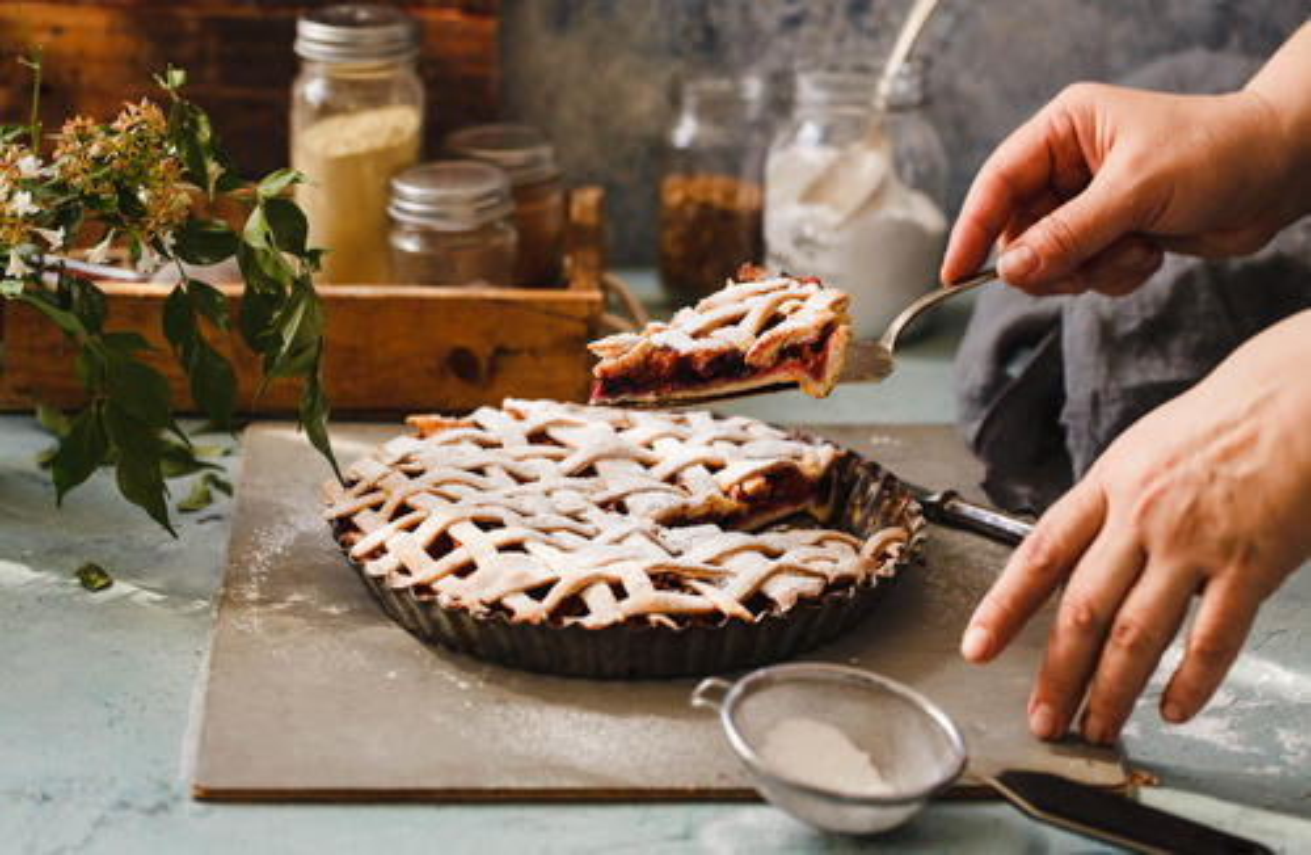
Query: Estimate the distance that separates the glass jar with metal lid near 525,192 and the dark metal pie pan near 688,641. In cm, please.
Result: roughly 38.9cm
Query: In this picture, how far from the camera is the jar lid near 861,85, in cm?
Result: roughly 129.4cm
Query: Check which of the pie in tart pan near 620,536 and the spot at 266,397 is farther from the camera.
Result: the spot at 266,397
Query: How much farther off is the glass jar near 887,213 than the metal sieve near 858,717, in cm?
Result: roughly 38.3cm
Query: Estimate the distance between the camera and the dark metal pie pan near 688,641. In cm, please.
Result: roughly 94.6cm
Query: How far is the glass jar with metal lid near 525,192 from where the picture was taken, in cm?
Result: roughly 126.7cm
